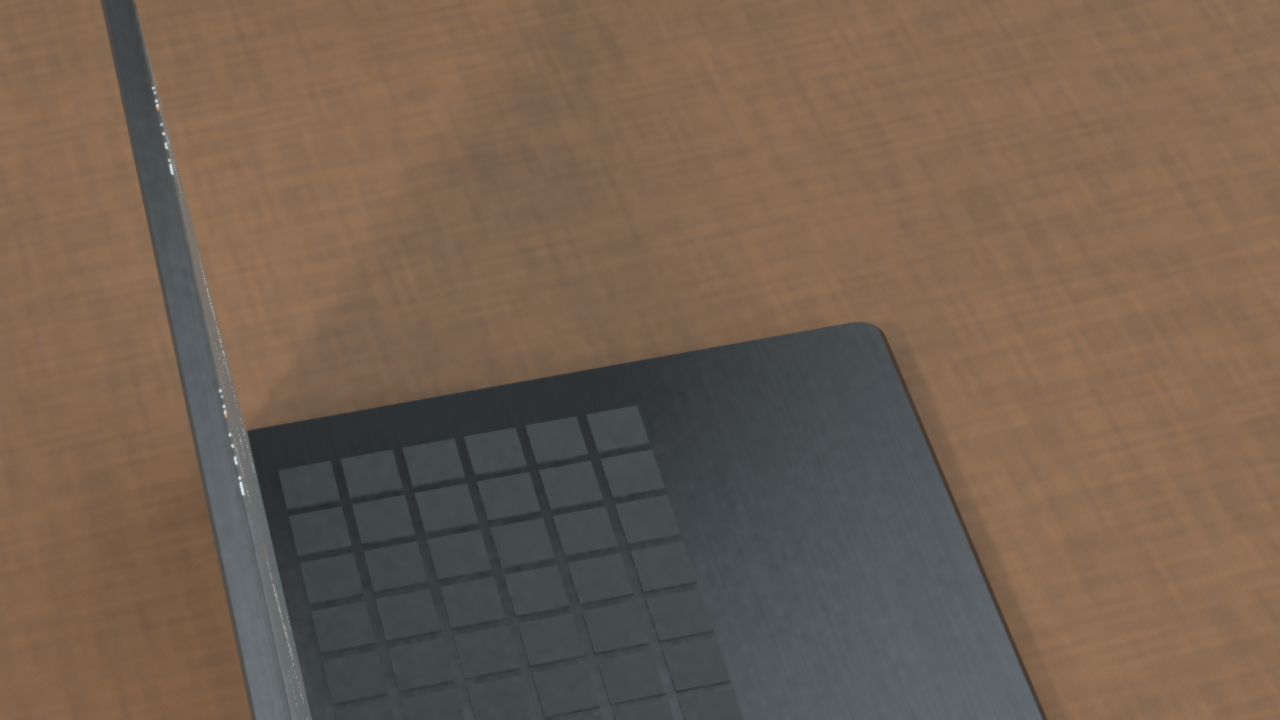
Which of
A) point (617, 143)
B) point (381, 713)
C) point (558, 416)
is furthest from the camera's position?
point (617, 143)

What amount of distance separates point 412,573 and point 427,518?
0.86 inches

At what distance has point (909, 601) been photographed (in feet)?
3.184

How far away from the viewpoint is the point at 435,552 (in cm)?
98.3

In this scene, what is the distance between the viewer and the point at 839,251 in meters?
1.091

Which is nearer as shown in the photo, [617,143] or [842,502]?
[842,502]

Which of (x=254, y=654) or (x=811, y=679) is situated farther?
(x=811, y=679)

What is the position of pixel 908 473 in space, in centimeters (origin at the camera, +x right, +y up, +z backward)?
(8.1, -3.4, -100.6)

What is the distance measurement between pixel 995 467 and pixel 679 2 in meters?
0.242

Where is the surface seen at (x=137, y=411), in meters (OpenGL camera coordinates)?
(-0.156, -0.016, -1.042)

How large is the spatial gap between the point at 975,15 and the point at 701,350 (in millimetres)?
203

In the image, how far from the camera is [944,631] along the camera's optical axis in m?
0.963

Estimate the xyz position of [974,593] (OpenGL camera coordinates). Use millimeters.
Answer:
(97, -68, -973)

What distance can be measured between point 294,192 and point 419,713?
236 mm

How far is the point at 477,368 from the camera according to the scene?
1.054 m

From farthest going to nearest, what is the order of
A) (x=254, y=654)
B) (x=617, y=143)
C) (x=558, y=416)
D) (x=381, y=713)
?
(x=617, y=143)
(x=558, y=416)
(x=381, y=713)
(x=254, y=654)

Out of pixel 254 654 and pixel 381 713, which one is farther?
pixel 381 713

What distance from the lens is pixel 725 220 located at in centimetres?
110.1

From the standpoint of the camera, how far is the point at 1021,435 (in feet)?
3.389

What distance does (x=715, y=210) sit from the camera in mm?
1105

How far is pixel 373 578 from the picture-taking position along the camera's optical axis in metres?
0.976

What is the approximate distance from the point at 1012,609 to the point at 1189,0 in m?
0.292

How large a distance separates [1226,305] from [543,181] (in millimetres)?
228
